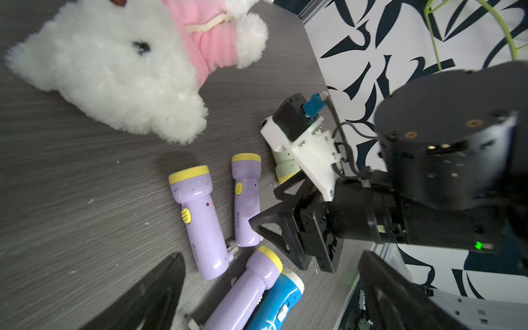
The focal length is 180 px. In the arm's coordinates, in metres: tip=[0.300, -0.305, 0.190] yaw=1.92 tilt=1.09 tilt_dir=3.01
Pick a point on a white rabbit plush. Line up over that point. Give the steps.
White rabbit plush: pixel (129, 57)
Going straight down, the gripper lands at: (172, 256)
Gap right in the image ≈ -0.088 m
Gap up in the image ≈ 0.138 m
Image right, in the arm's axes = (cos(yaw), sin(yaw)) = (cos(1.92), sin(1.92)) = (-0.342, 0.940)
Image up, in the arm's axes = (-sin(yaw), cos(yaw)) = (-0.940, -0.342)
Move = gap right × image right + gap up × image up = -0.088 × (-0.342, 0.940) + 0.138 × (-0.940, -0.342) = (-0.100, -0.130) m
Target = tip + move = (0.300, -0.305) + (-0.100, -0.130) = (0.200, -0.435) m
Length of the move = √((-0.100)² + (-0.130)²) = 0.164 m
Lined up before moving (within 0.02 m)? 0.164 ≥ 0.02, so no
